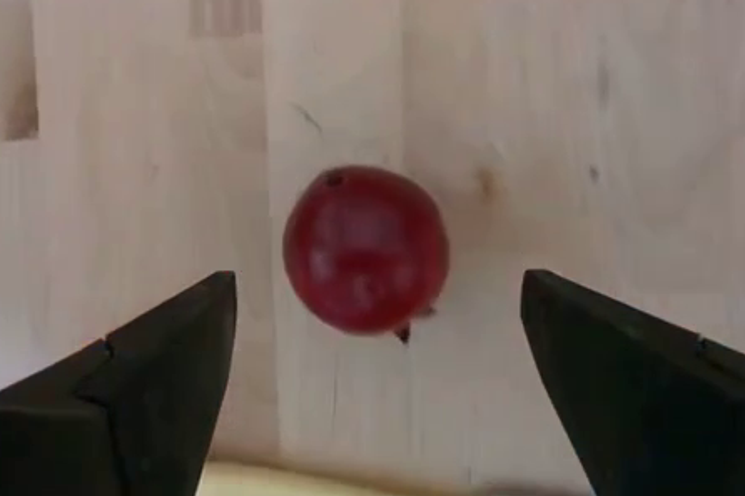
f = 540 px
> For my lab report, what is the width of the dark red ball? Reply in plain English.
The dark red ball measures 4.5 cm across.
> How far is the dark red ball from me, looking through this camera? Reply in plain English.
From the look of it, the dark red ball is 13.9 cm from the camera.
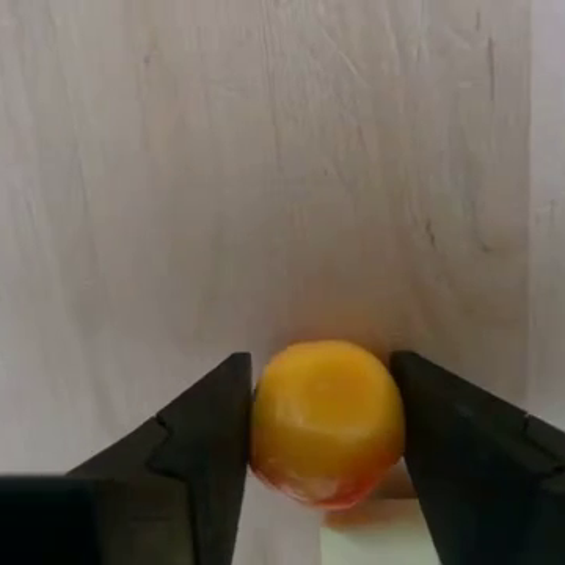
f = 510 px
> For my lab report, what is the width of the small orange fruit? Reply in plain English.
The small orange fruit measures 2.7 cm across.
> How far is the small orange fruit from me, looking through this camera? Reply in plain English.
From the look of it, the small orange fruit is 8.5 cm from the camera.
